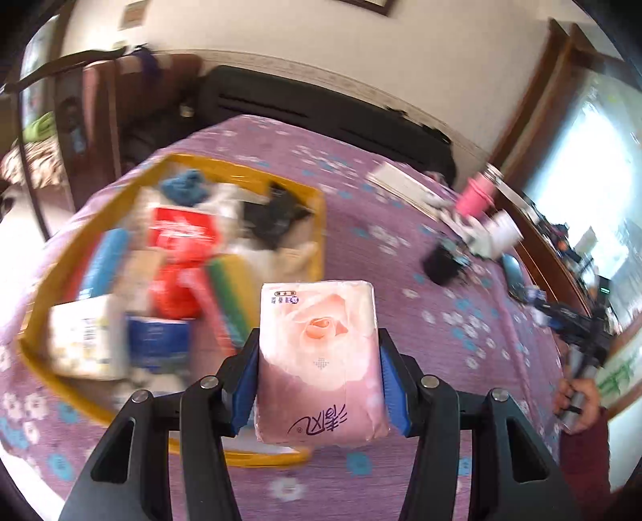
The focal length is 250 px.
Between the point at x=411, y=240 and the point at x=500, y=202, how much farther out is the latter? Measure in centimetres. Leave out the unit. 78
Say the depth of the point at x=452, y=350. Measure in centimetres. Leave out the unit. 27
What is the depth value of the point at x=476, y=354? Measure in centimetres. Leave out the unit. 28
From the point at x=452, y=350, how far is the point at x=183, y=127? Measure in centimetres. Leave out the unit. 156
